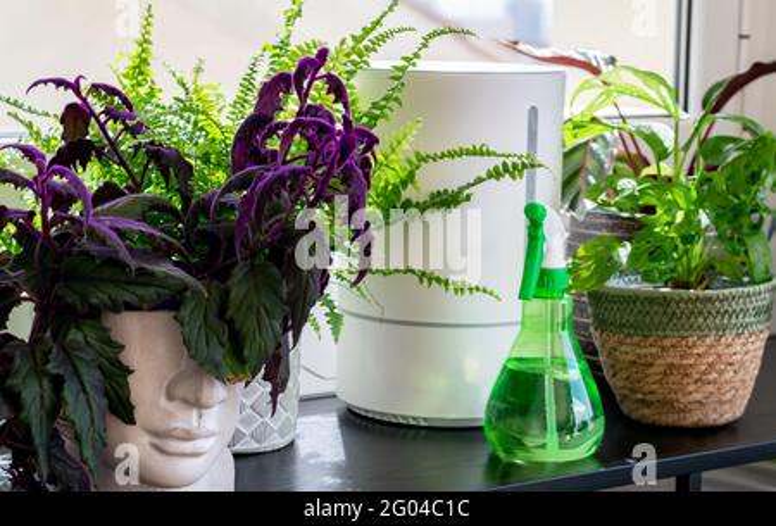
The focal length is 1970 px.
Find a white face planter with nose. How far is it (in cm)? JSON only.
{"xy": [168, 414], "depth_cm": 137.4}
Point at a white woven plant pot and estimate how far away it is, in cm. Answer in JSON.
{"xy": [262, 418], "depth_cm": 156.7}
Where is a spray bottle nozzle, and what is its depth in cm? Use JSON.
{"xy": [544, 256], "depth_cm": 155.7}
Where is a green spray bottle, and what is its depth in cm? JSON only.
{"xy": [544, 363], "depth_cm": 154.9}
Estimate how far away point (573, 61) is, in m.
1.98
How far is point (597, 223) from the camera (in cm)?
174.3
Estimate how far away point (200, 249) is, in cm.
138.2
